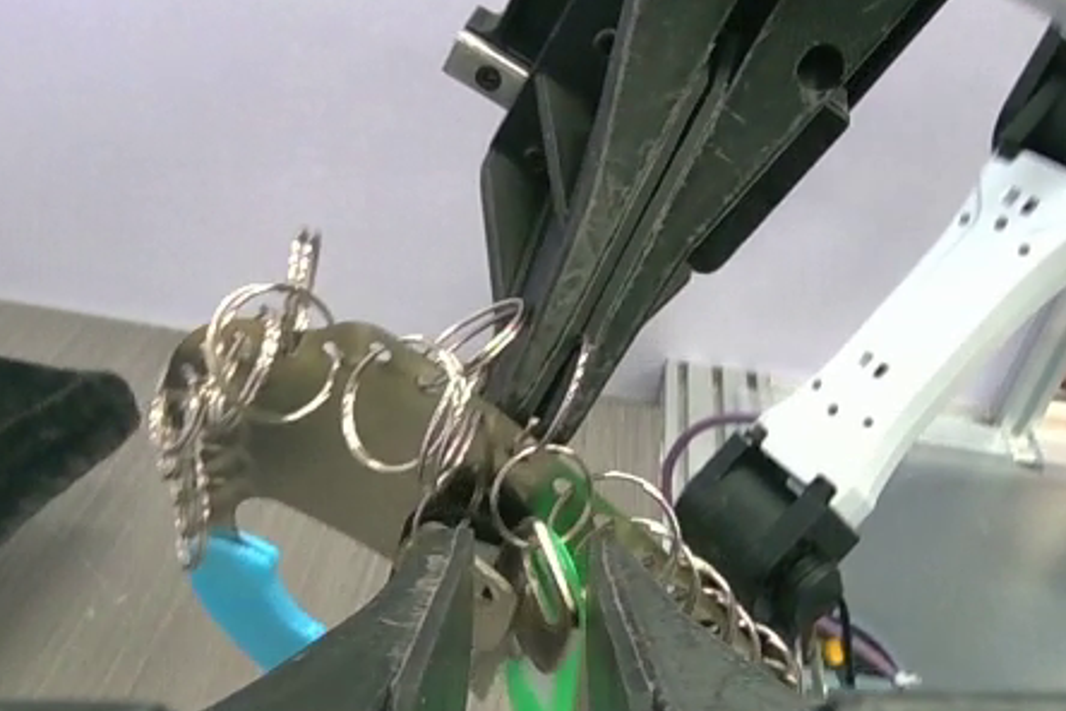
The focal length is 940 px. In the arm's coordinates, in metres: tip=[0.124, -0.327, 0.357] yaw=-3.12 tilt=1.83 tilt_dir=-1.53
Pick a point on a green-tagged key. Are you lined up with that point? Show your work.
Green-tagged key: at (555, 563)
Where the gripper would land, going straight down: (518, 600)
Error right in the image: about 0.006 m
Error up in the image: about 0.004 m
Image right, in the arm's axes = (cos(yaw), sin(yaw)) = (cos(-3.12), sin(-3.12)) = (-1.000, -0.022)
Image up, in the arm's axes = (-sin(yaw), cos(yaw)) = (0.022, -1.000)
Move = error right * image right + error up * image up = 0.006 * (-1.000, -0.022) + 0.004 * (0.022, -1.000) = (-0.006, -0.004) m
New position = tip + move = (0.124, -0.327) + (-0.006, -0.004) = (0.118, -0.331) m
Length of the move = sqrt((-0.006)^2 + (-0.004)^2) = 0.007 m
Lined up (within 0.02 m)? 0.007 < 0.02, so yes
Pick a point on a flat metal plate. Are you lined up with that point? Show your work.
Flat metal plate: at (358, 404)
Where the gripper would land, going straight down: (518, 600)
Error right in the image: about -0.028 m
Error up in the image: about 0.017 m
Image right, in the arm's axes = (cos(yaw), sin(yaw)) = (cos(-3.12), sin(-3.12)) = (-1.000, -0.022)
Image up, in the arm's axes = (-sin(yaw), cos(yaw)) = (0.022, -1.000)
Move = error right * image right + error up * image up = -0.028 * (-1.000, -0.022) + 0.017 * (0.022, -1.000) = (0.028, -0.016) m
New position = tip + move = (0.124, -0.327) + (0.028, -0.016) = (0.152, -0.343) m
Length of the move = sqrt(0.028^2 + (-0.016)^2) = 0.032 m
Lined up (within 0.02 m)? 0.032 >= 0.02, so no
